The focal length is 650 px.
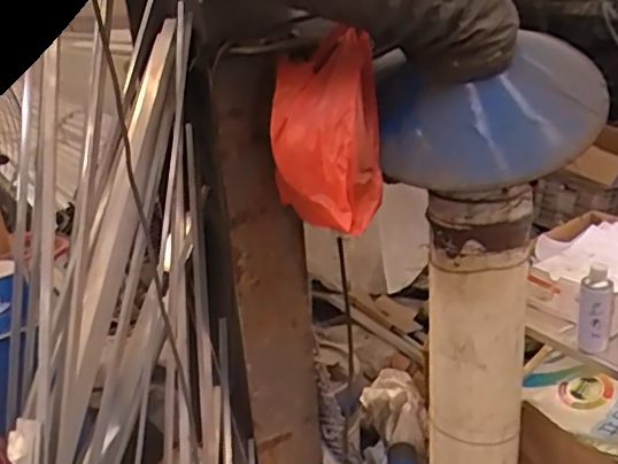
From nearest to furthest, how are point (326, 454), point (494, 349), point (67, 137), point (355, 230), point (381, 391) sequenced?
1. point (355, 230)
2. point (67, 137)
3. point (494, 349)
4. point (326, 454)
5. point (381, 391)

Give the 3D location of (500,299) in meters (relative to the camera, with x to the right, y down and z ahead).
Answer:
(0.390, 0.137, 1.321)

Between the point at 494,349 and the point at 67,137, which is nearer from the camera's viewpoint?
the point at 67,137

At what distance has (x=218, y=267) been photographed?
1423 millimetres

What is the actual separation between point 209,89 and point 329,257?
52.16 inches

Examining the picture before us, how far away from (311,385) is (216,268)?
1.115 feet

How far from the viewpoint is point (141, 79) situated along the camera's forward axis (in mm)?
1317

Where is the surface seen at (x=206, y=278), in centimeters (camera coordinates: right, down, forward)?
(-22.8, 10.3, 143.7)

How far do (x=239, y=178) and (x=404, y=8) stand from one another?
454 millimetres

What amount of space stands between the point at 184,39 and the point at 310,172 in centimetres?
39.7

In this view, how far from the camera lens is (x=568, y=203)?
8.965 ft

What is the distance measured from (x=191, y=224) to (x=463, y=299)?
0.60 metres

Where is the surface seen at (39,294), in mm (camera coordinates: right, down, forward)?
(-518, 120, 1244)

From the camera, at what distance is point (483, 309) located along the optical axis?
1.29 meters

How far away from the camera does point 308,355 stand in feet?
4.68

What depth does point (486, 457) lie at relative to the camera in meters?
1.36

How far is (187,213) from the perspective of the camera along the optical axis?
1415 millimetres

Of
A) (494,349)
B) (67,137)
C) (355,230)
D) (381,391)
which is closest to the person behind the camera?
(355,230)

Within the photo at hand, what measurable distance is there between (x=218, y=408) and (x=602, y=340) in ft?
2.76

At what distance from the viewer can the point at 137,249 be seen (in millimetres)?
1316

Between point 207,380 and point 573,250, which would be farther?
point 573,250

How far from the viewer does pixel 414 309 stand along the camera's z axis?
91.55 inches

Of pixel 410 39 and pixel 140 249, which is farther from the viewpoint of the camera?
pixel 140 249
